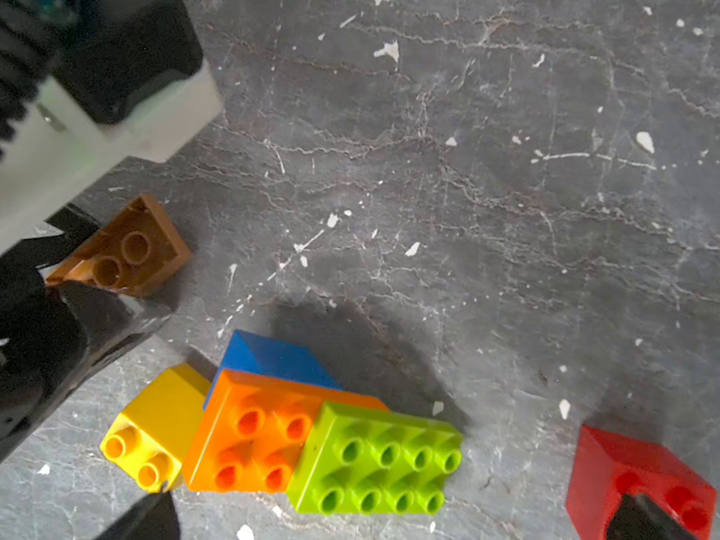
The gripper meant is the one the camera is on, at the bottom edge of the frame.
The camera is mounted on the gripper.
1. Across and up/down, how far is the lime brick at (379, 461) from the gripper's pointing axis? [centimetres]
0.9 cm left / 3.9 cm down.
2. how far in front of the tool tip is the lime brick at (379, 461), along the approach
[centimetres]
~4.6 cm.
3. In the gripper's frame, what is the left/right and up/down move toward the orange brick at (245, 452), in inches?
1.9 in left / 1.0 in down.
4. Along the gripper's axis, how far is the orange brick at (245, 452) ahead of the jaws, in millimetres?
~38 mm.
